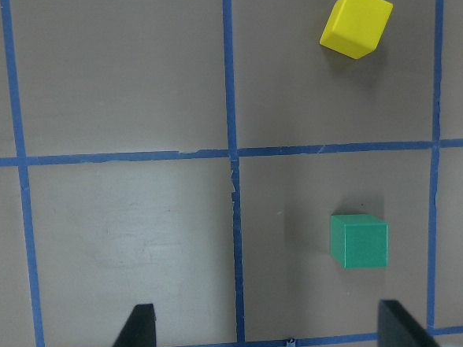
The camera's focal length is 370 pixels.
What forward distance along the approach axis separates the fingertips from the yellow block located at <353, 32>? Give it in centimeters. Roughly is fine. 23 centimeters.
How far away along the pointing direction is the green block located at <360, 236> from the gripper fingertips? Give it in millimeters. 227 millimeters.
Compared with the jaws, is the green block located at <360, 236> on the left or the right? Right.
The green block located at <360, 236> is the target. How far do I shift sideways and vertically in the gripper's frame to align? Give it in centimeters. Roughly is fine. 12 centimeters right / 3 centimeters down.
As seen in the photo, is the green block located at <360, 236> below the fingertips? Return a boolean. False.
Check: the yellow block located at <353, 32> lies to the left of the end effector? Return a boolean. False
